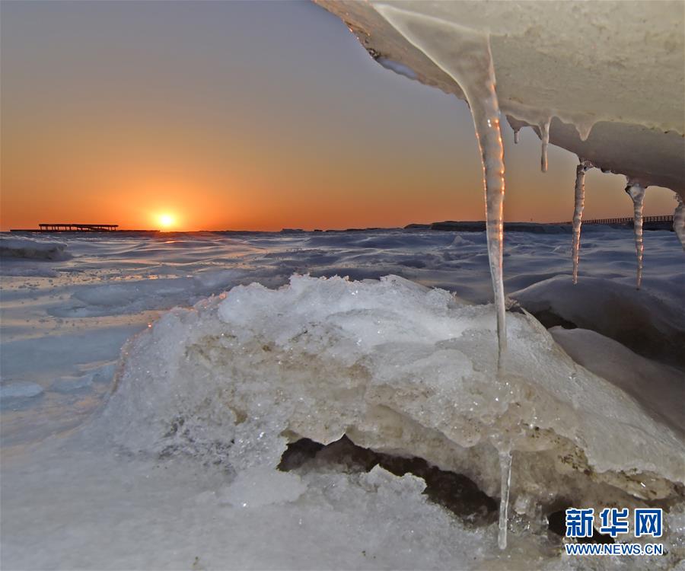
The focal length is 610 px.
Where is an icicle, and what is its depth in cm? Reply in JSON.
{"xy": [483, 107], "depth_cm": 49.2}
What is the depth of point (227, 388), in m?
0.541
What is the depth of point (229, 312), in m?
0.570
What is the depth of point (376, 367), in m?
0.509
